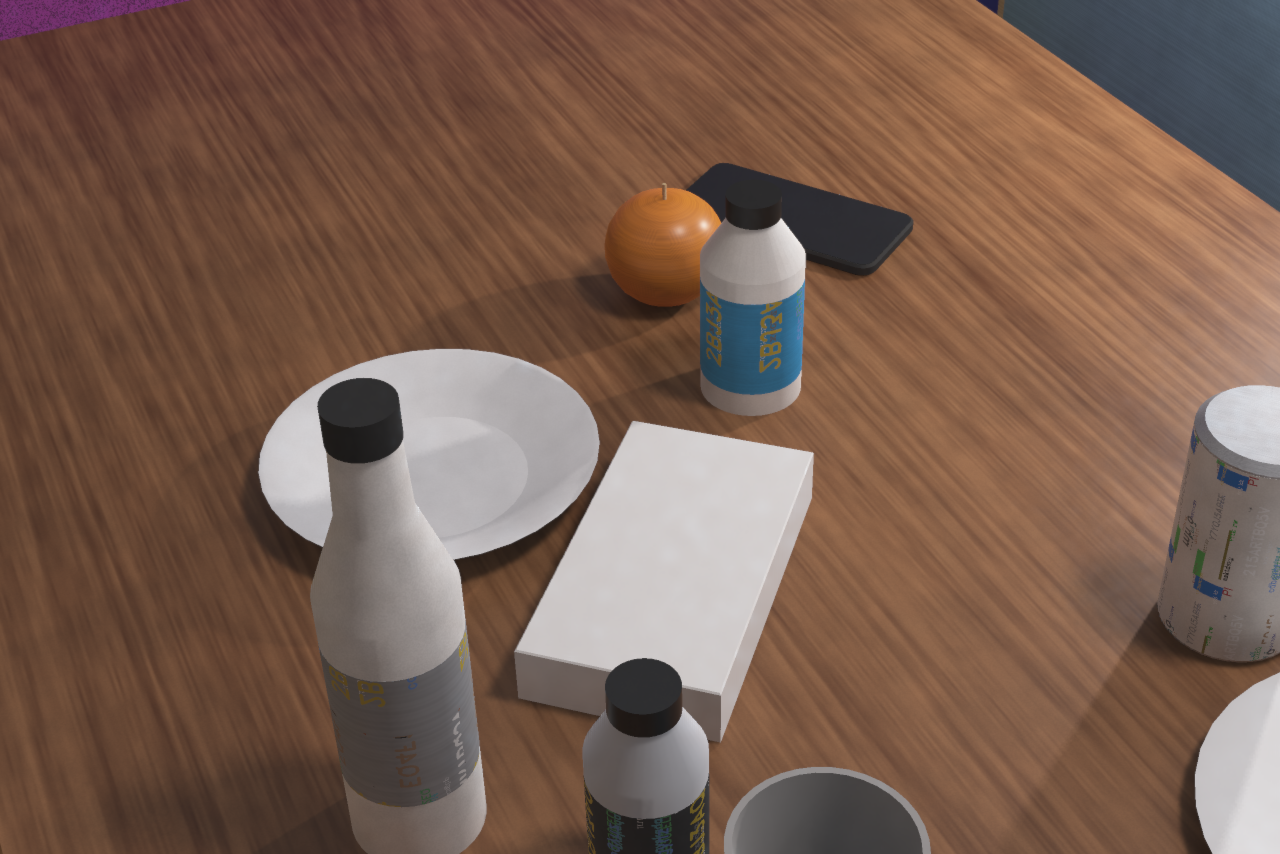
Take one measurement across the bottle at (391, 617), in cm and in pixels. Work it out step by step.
Real size ≈ 5.8 cm
Opposite edges: (315, 627), (463, 609)
Size in pixels = √((463 − 315)² + (627 − 609)²) = 149 px
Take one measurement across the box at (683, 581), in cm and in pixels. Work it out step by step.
Real size ≈ 10.3 cm
Opposite edges: (571, 540), (768, 613)
Size in pixels = √((768 − 571)² + (613 − 540)²) = 210 px
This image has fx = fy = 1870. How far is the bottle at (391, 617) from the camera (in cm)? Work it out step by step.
Depth = focal length × real size ÷ size in pixels = 1870 × 5.8 ÷ 149 = 72.8 cm
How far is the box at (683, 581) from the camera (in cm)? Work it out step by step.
Depth = focal length × real size ÷ size in pixels = 1870 × 10.3 ÷ 210 = 91.7 cm
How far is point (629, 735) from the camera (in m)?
0.721
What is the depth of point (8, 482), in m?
1.019
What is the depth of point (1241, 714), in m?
0.846
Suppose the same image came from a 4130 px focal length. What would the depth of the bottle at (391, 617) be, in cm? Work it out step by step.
Depth = focal length × real size ÷ size in pixels = 4130 × 5.8 ÷ 149 = 160.8 cm
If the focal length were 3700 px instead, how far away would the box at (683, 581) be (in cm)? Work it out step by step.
Depth = focal length × real size ÷ size in pixels = 3700 × 10.3 ÷ 210 = 181.5 cm
